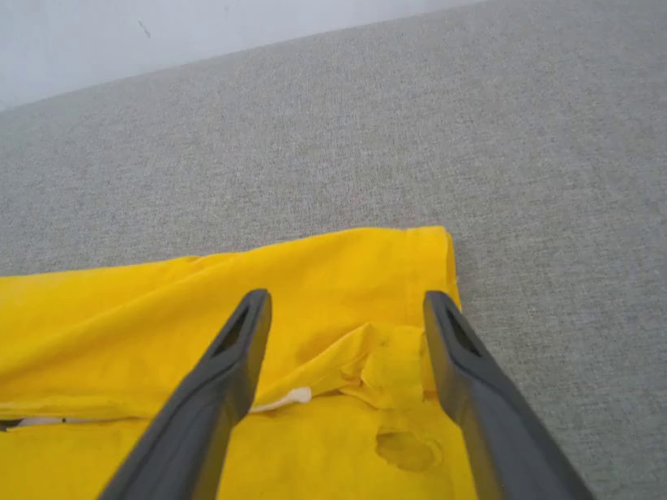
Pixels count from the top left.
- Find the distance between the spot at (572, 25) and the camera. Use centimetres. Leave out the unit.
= 29.2
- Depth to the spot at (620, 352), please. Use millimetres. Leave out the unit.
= 149
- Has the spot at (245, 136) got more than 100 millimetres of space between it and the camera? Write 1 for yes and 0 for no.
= 1
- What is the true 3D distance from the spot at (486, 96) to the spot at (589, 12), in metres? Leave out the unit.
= 0.154
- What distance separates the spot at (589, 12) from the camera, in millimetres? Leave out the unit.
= 305
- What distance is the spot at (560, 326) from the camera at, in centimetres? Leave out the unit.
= 15.9
